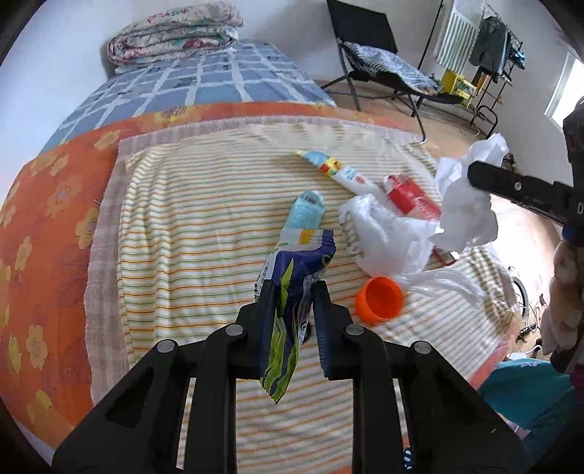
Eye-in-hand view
1. Can you tell how far the white plastic bag at (x=383, y=233) is from the camera (cm)?
It's about 21.3 cm away.
2. Can you tell how far the teal packet at (x=304, y=211) is from the camera (cm)?
It's about 25.3 cm away.
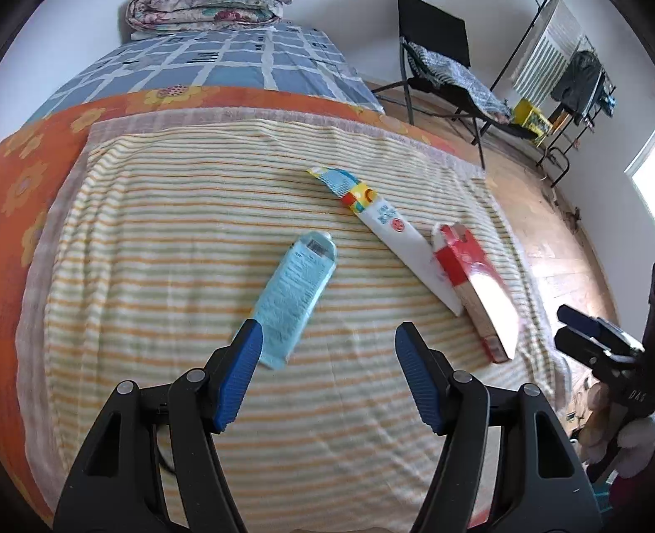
3. Can you tell how far point (x=385, y=176) is from the camera (cm)?
It's about 28.6 cm away.
4. Can you tell how far the striped blanket at (x=160, y=230) is from the camera (cm)?
It's about 17.0 cm away.
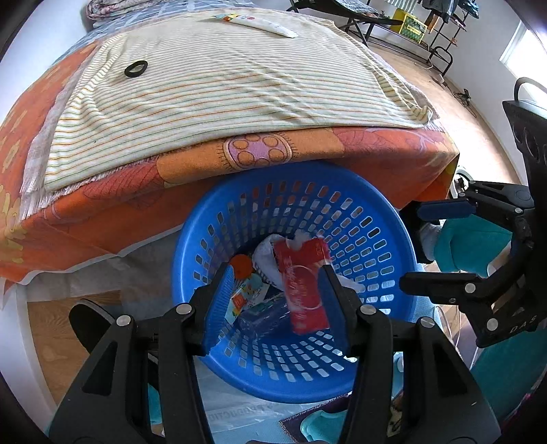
5. Can you tell how far the striped blanket at (x=222, y=89) is from the camera (cm)?
It's about 17.8 cm away.
6. Can you tell how far the blue plastic basket at (x=382, y=232) is from the camera (cm)?
It's about 23.5 cm away.
